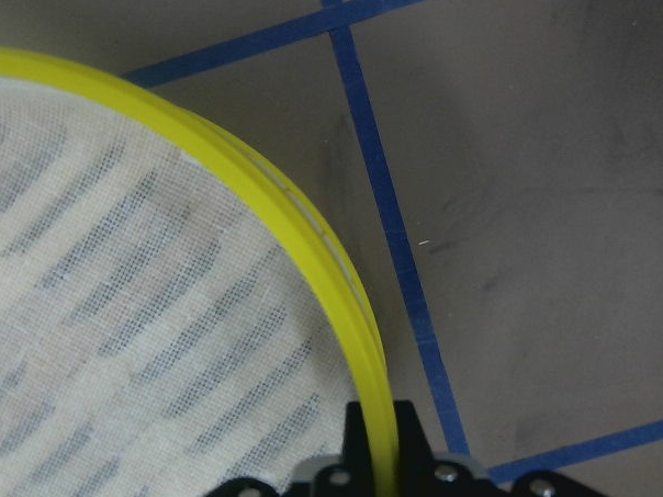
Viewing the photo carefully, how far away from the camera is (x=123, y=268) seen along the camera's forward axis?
6.52 inches

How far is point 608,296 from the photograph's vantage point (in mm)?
245

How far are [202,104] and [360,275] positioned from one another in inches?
4.38

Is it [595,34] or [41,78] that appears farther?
[595,34]

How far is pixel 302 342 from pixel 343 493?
60mm

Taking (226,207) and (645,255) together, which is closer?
(226,207)

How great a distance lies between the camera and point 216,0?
9.30 inches

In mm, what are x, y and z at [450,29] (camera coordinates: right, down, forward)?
(55, -102, 234)

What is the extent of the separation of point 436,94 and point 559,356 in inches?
5.57

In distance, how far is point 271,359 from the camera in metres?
0.166

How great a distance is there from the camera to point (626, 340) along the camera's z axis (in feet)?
0.810

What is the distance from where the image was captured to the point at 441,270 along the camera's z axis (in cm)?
24.6

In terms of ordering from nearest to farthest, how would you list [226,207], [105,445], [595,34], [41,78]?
[41,78], [226,207], [105,445], [595,34]

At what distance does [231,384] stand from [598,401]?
18.8 cm

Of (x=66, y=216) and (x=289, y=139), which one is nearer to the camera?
(x=66, y=216)

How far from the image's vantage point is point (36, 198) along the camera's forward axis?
163 millimetres

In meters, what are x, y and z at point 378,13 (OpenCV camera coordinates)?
(0.022, -0.109, 0.234)

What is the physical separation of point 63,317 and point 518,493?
0.147m

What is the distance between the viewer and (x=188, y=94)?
0.241 metres

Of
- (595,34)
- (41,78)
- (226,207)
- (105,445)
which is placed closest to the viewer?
(41,78)

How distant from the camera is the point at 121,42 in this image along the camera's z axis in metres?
0.240

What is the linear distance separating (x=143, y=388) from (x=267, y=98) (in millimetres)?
140

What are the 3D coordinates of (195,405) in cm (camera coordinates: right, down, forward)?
(-4.5, 5.2, 17.1)
